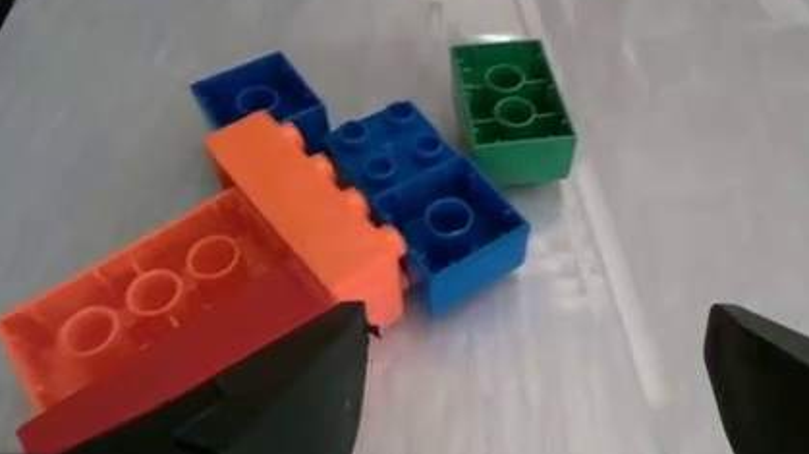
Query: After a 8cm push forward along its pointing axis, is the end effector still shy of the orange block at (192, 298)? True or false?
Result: false
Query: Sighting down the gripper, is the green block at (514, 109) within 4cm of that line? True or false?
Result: true
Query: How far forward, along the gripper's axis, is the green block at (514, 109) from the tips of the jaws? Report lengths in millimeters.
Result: 103mm
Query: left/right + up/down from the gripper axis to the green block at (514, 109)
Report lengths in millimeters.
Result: 1mm to the right; 20mm up
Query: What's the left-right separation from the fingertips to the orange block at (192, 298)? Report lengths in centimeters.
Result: 8.1cm to the left
